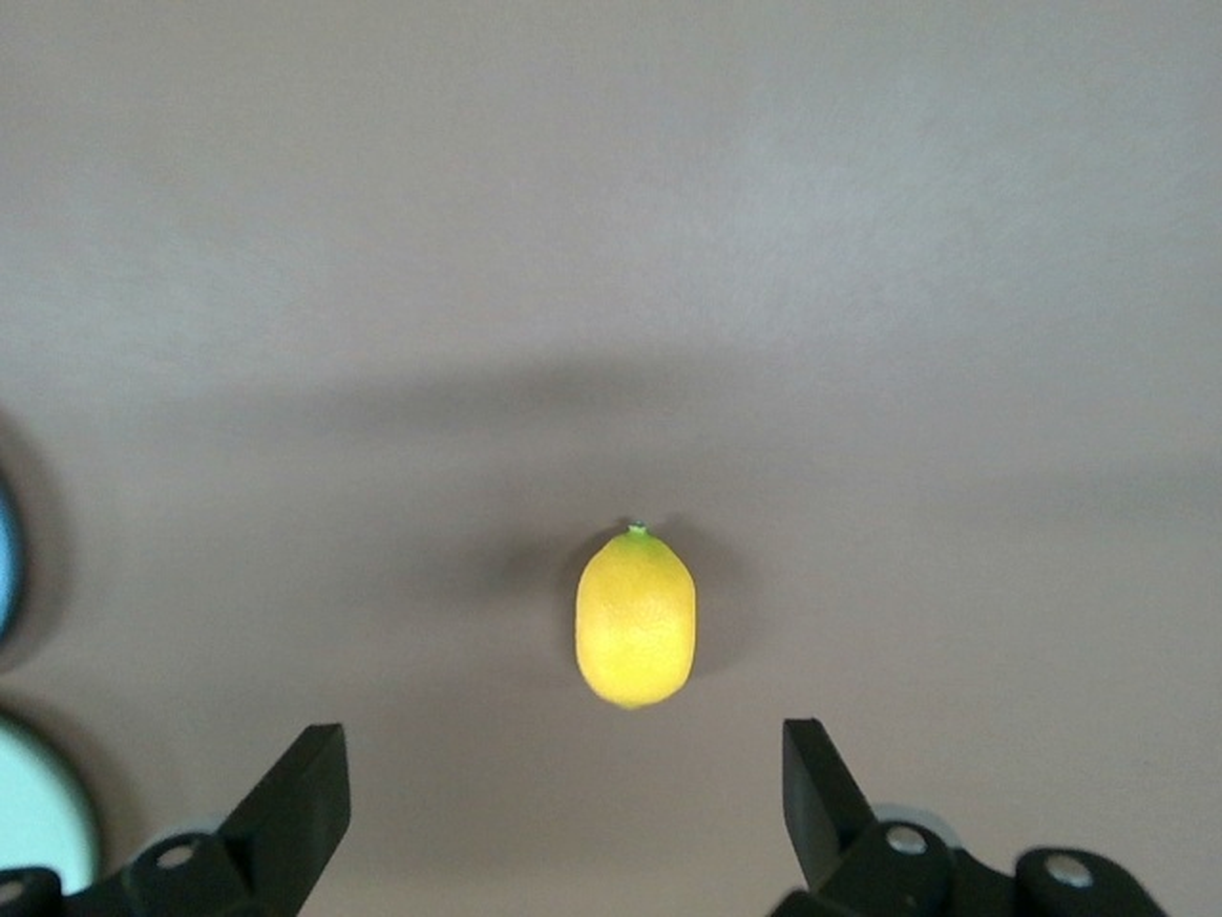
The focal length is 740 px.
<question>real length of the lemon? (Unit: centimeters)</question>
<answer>In real life, the lemon is about 9.0 centimetres long.</answer>
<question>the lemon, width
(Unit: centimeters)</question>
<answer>To fit around the lemon, the fingers should spread 5.7 centimetres.</answer>
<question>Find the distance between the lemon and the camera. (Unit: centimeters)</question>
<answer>The estimated depth of the lemon from the camera is 34.8 centimetres.</answer>
